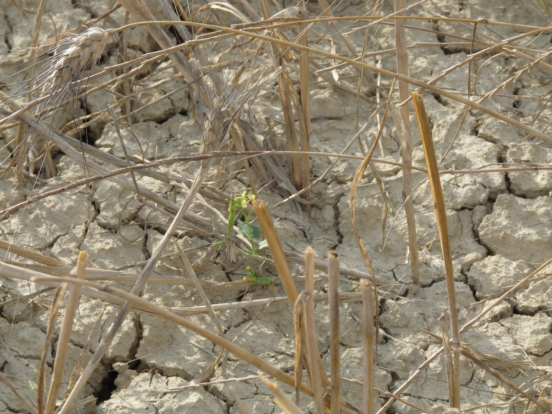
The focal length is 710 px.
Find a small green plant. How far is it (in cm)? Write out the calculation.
Position in the image: (247, 234)
Edges: (233, 199), (261, 285)
Apparent size = sqrt((261 - 233)^2 + (285 - 199)^2) = 90 px
Real size: about 6.9 cm
Depth = focal length * real size / apparent size = 710 * 6.9 / 90 = 54.4 cm
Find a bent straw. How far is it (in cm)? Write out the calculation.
Position in the image: (443, 233)
Edges: (416, 91), (459, 407)
Apparent size = sqrt((459 - 416)^2 + (407 - 91)^2) = 319 px
Real size: about 17.3 cm
Depth = focal length * real size / apparent size = 710 * 17.3 / 319 = 38.5 cm
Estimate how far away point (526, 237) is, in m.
0.574
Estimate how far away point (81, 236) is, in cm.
60.6
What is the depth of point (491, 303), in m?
0.542
